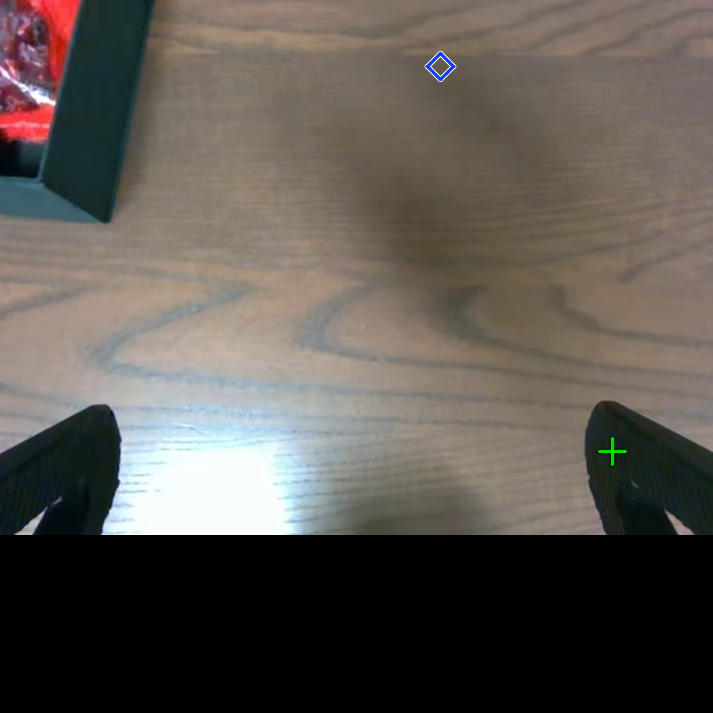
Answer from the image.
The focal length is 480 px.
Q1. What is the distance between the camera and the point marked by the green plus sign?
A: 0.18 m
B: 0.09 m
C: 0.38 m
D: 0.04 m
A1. B

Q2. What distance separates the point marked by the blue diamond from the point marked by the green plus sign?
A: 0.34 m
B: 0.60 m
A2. A

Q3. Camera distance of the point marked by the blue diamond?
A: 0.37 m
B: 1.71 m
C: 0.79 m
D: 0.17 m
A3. A

